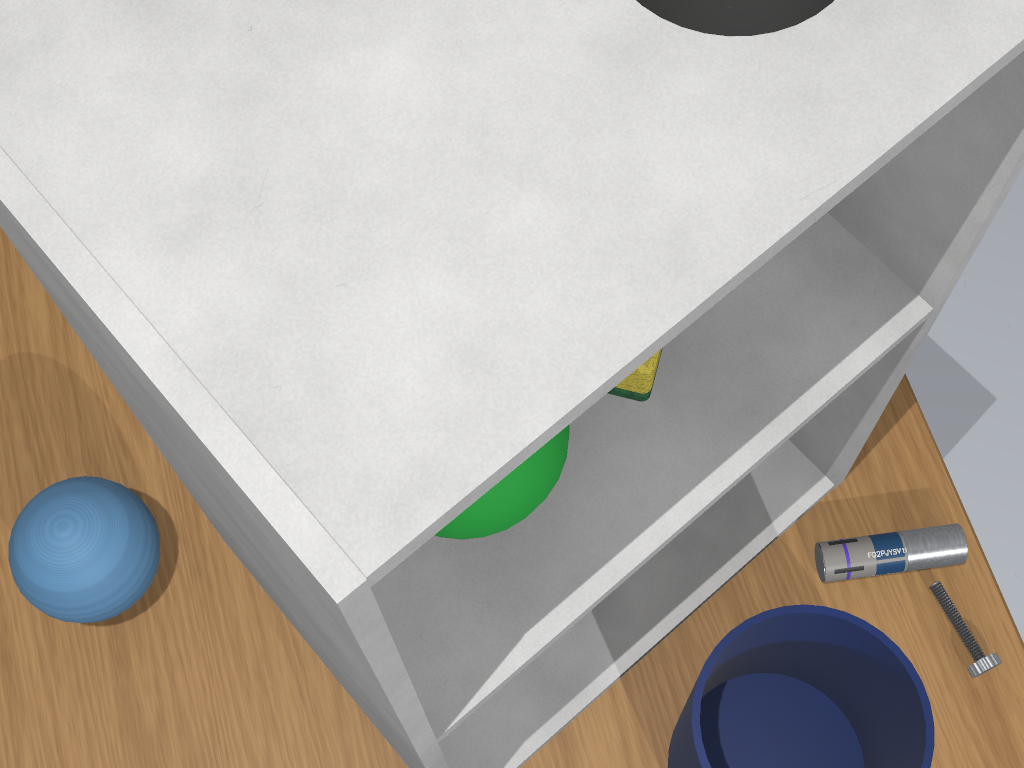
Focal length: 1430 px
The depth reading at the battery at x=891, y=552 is 63.9 centimetres.
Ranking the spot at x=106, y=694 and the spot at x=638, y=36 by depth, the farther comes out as the spot at x=106, y=694.
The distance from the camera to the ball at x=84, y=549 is 60.3 centimetres.
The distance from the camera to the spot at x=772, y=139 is 30.6 centimetres.
